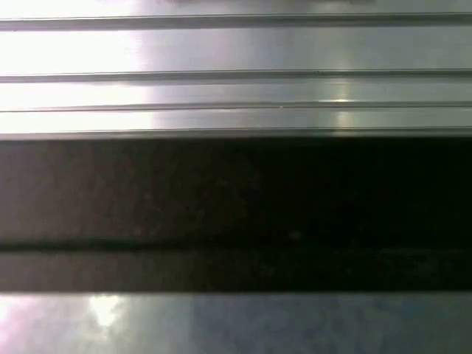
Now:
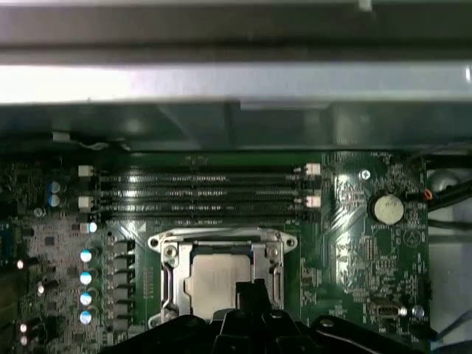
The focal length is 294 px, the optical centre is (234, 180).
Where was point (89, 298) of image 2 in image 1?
out of view
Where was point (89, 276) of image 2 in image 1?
out of view
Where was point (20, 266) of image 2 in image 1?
out of view
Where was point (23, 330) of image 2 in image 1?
out of view
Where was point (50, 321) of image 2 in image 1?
out of view
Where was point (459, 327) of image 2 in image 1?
out of view
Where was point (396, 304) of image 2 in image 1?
out of view
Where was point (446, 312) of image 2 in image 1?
out of view
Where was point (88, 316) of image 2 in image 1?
out of view
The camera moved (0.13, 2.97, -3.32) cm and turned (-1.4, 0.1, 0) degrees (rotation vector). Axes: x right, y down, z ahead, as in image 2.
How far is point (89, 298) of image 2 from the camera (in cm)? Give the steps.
Same point in image 1: out of view, so can't triangulate
Depth ≈ 19.4 cm
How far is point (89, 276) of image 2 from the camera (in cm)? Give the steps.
Same point in image 1: out of view, so can't triangulate
Depth ≈ 19.4 cm
